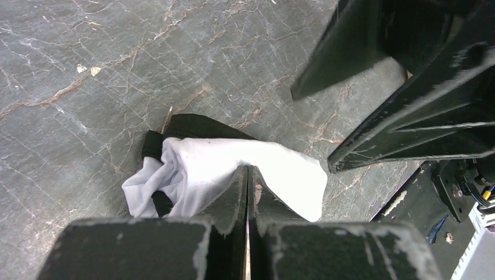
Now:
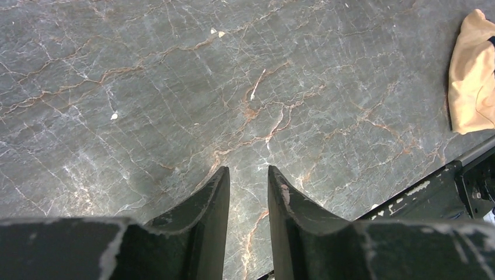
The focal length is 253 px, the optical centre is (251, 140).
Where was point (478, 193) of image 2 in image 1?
[459, 190]
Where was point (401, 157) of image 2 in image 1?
[370, 172]
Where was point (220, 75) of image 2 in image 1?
[102, 130]
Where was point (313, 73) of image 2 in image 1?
[242, 96]
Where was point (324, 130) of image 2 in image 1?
hidden
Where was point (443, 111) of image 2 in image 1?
hidden
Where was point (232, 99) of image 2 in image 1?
[127, 160]
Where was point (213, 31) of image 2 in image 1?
[81, 68]
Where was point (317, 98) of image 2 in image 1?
[252, 128]
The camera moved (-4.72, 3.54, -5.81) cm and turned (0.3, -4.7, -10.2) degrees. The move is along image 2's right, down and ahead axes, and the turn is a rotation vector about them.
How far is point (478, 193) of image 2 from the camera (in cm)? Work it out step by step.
In image 1: (459, 190)
Lens distortion: small
Corrected for the turn = (459, 190) rotated by (-0.3, 4.7, 10.2) degrees = (483, 236)
Shift in y = 236 - 193 = 43 px
Pixels from centre = 236 - 140 = 96 px
Depth = (focal length * move down - pixels from centre * move ahead) / shift = (253 * 3.54 - 96 * (-5.81)) / 43 = (895.62 - (-557.76)) / 43 = 1453.38 / 43 = 33.8 cm
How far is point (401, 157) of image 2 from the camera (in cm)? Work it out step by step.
In image 1: (370, 172)
Lens distortion: small
Corrected for the turn = (370, 172) rotated by (-0.3, 4.7, 10.2) degrees = (388, 198)
Shift in y = 198 - 157 = 41 px
Pixels from centre = 198 - 140 = 58 px
Depth = (focal length * move down - pixels from centre * move ahead) / shift = (253 * 3.54 - 58 * (-5.81)) / 41 = (895.62 - (-336.98)) / 41 = 1232.6 / 41 = 30.1 cm
